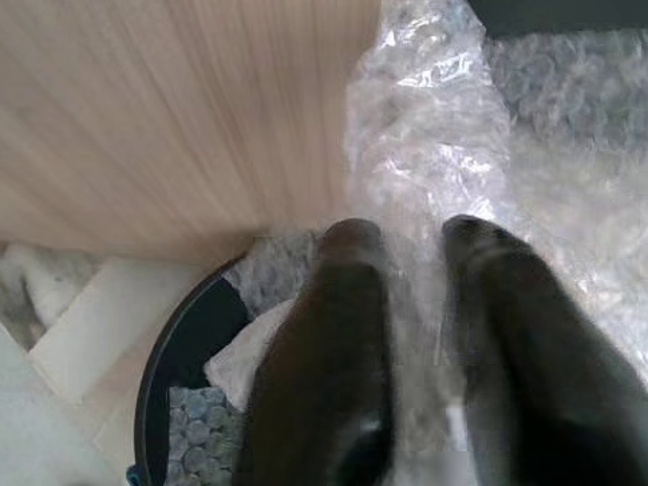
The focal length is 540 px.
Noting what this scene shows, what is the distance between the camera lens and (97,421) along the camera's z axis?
72.3 centimetres

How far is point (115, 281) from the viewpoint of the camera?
0.780m

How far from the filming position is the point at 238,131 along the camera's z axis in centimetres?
31.4

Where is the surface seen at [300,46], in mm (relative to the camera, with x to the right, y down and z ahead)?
(-11, -87, 233)

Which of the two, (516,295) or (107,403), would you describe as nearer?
(516,295)

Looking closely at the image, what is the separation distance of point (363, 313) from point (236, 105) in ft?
0.791

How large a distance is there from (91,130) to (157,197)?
112 mm

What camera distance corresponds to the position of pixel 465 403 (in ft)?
0.256

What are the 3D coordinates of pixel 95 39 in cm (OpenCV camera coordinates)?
(-10.5, -9.4, 24.5)

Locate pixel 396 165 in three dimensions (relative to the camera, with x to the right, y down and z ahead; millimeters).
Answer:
(15, -17, 114)

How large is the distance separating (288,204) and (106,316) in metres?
0.463

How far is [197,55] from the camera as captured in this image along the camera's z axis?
248 millimetres

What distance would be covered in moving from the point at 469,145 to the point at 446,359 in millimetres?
57

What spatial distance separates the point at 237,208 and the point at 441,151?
33.8 cm

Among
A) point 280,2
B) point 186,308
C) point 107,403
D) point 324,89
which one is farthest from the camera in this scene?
point 107,403

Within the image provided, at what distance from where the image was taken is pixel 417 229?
100mm

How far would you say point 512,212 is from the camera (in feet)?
0.396

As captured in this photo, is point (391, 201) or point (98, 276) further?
point (98, 276)

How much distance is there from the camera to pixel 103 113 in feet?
1.026

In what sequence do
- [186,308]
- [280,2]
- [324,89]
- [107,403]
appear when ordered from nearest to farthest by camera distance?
1. [280,2]
2. [324,89]
3. [186,308]
4. [107,403]

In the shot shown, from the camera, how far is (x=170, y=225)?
0.515m

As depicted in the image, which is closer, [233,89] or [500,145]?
[500,145]

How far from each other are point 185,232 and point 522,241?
0.483 meters
